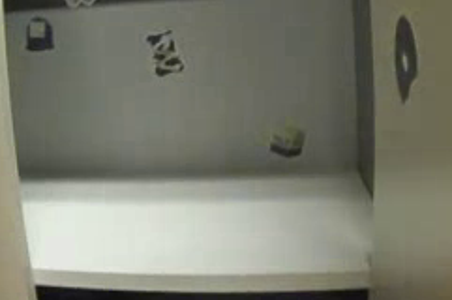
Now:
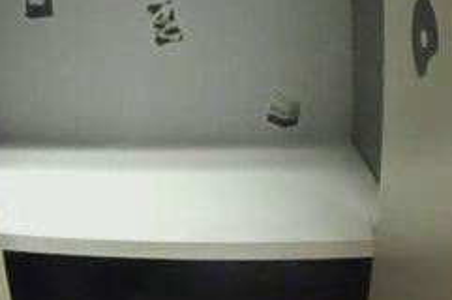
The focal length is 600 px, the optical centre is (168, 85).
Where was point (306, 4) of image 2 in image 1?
[305, 32]
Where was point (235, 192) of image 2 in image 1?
[236, 223]
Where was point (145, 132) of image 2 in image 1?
[148, 162]
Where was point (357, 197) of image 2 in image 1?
[354, 227]
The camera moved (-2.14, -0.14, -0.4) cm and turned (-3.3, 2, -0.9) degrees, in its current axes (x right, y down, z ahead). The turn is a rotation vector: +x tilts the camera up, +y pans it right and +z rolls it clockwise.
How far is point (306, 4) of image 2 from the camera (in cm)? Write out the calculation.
Match in image 1: (305, 32)
Lens distortion: too large to triangulate
Depth by eye ≈ 61.7 cm
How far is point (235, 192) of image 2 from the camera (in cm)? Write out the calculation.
Match in image 1: (236, 223)
Lens distortion: too large to triangulate
Depth by eye ≈ 49.3 cm
